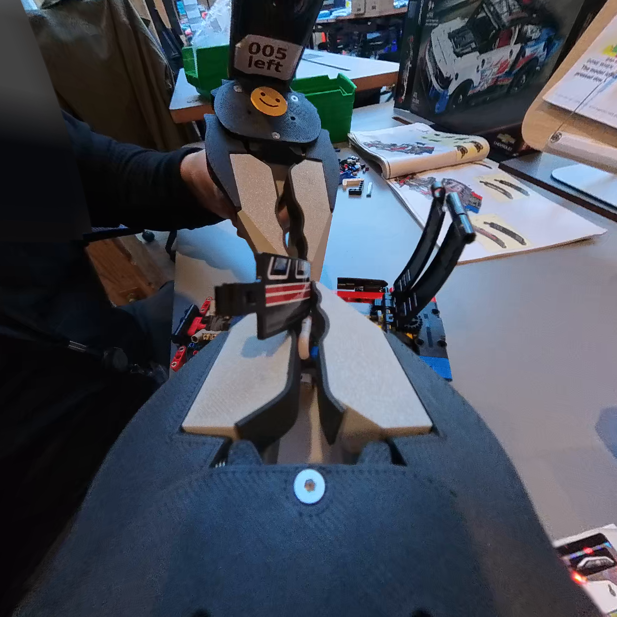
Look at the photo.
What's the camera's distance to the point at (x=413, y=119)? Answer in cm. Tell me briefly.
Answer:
The range from the camera to the point at (x=413, y=119) is 69.1 cm.
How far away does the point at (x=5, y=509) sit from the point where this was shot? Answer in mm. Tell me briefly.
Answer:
In this image, the depth of the point at (x=5, y=509) is roughly 213 mm.
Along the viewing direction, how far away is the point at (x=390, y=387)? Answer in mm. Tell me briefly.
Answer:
The point at (x=390, y=387) is at a depth of 75 mm.
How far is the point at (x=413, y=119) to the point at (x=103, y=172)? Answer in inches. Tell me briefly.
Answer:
Between the point at (x=413, y=119) and the point at (x=103, y=172), the distance is 28.8 in.
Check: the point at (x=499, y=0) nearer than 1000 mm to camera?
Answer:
yes
